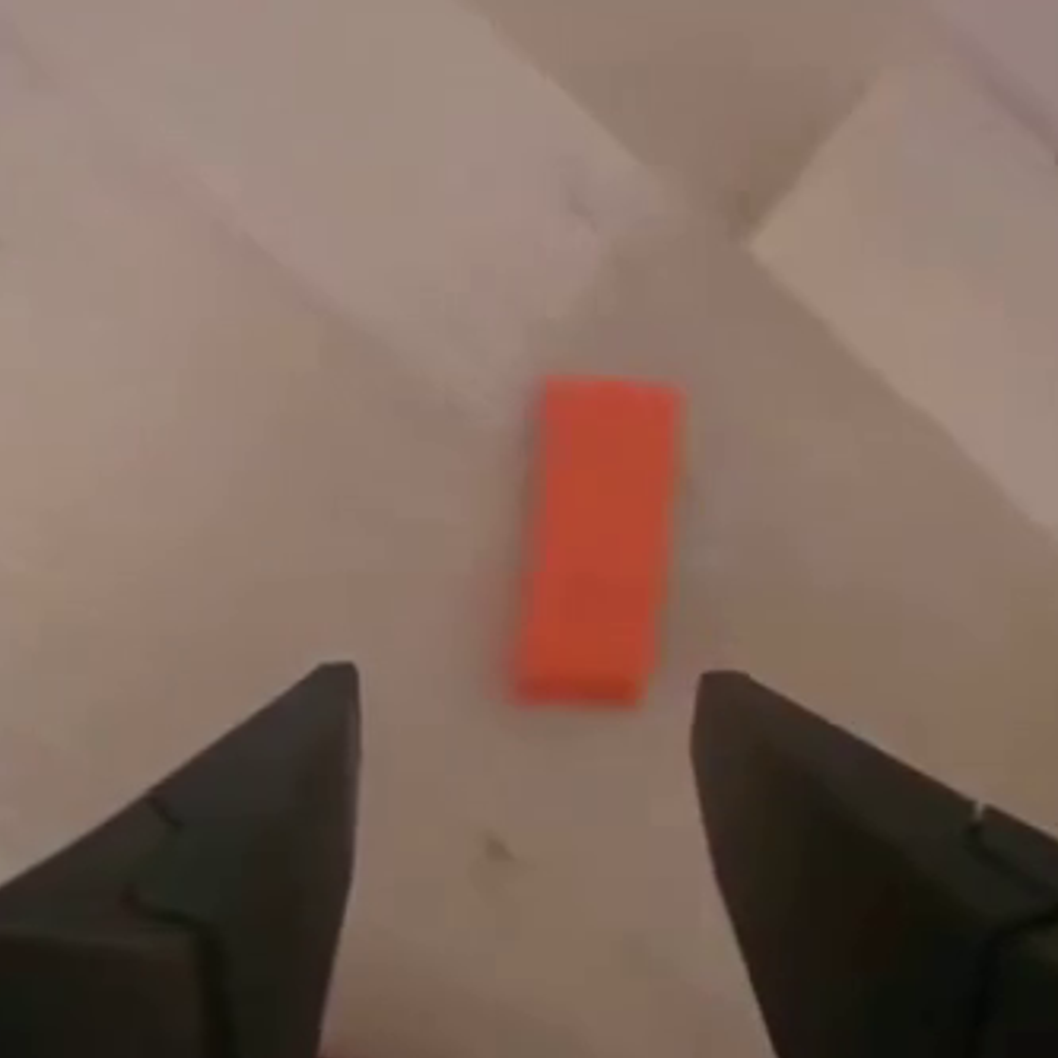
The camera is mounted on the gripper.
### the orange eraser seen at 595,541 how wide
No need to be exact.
1 inch

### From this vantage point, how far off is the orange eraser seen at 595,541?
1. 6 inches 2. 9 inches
1

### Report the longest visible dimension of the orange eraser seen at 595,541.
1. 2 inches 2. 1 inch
1

